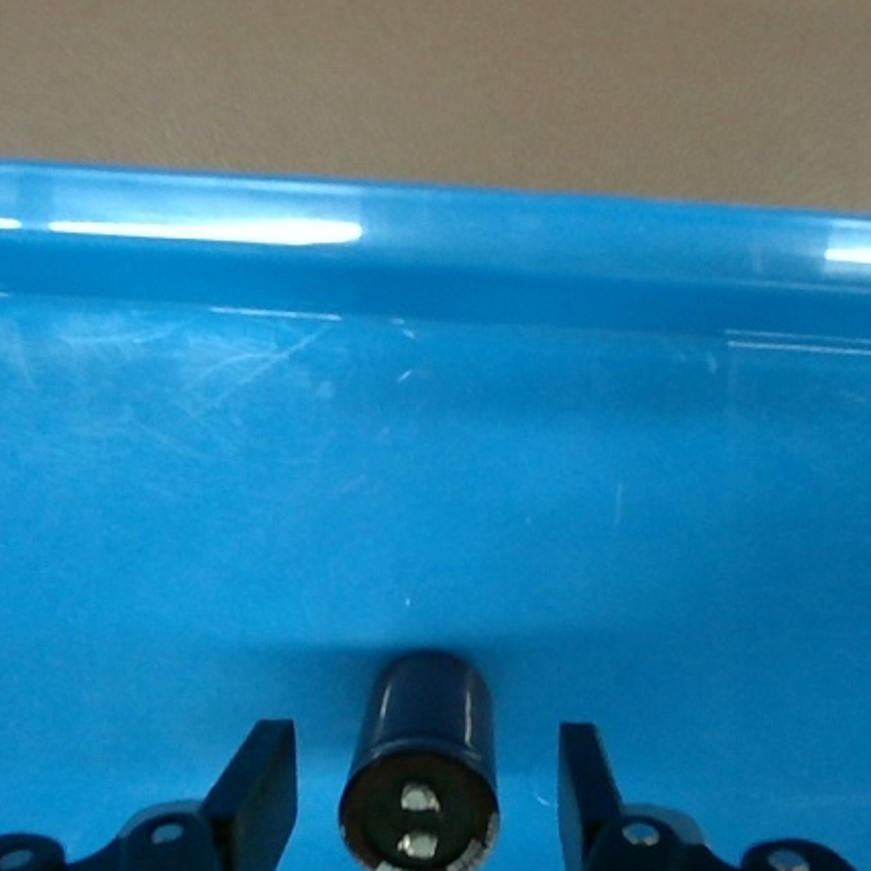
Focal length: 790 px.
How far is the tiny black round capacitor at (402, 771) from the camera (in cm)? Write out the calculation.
Actual span: about 2.7 cm
Opposite edges: (348, 776), (495, 765)
Apparent span = sqrt((495 - 348)^2 + (776 - 765)^2) = 147 px
Depth = focal length * actual span / apparent span = 790 * 2.7 / 147 = 14.5 cm
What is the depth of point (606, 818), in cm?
12.2
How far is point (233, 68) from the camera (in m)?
0.161
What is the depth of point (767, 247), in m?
0.145
